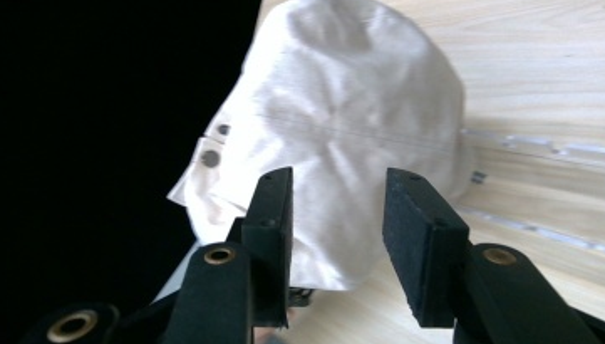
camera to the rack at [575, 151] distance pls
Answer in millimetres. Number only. 296
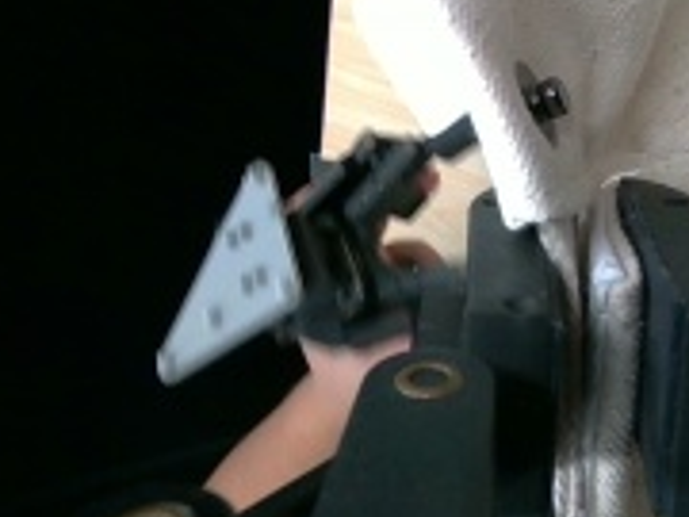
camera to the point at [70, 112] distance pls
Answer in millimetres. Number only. 1024
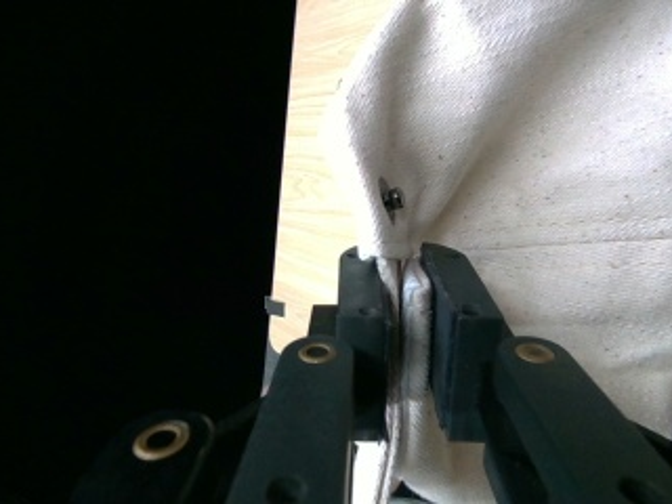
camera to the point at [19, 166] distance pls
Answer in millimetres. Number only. 798
